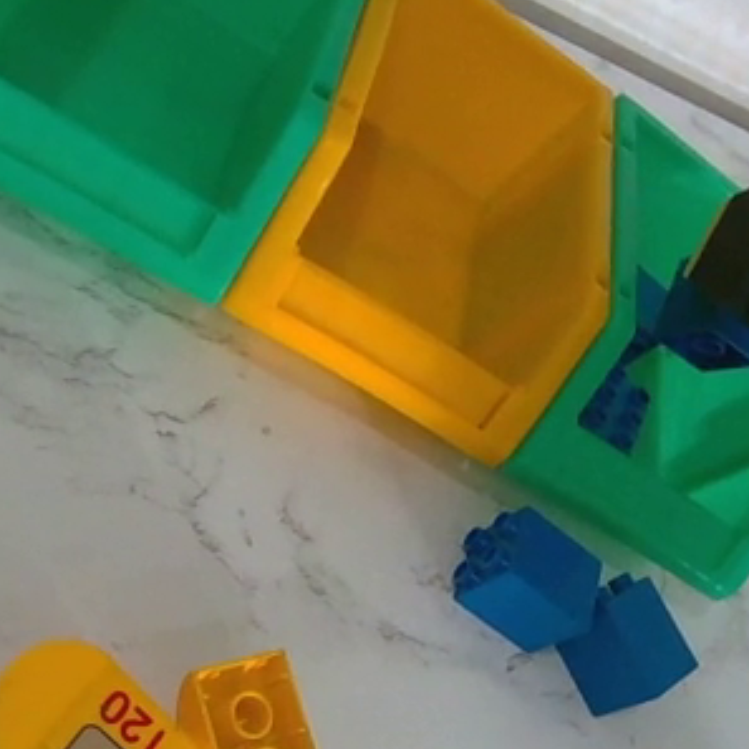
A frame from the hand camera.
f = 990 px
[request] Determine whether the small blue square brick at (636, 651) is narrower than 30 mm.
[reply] No.
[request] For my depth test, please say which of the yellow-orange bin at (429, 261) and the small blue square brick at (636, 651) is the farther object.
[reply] The yellow-orange bin is further.
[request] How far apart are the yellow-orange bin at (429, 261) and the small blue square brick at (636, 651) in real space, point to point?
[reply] 186 mm or so.
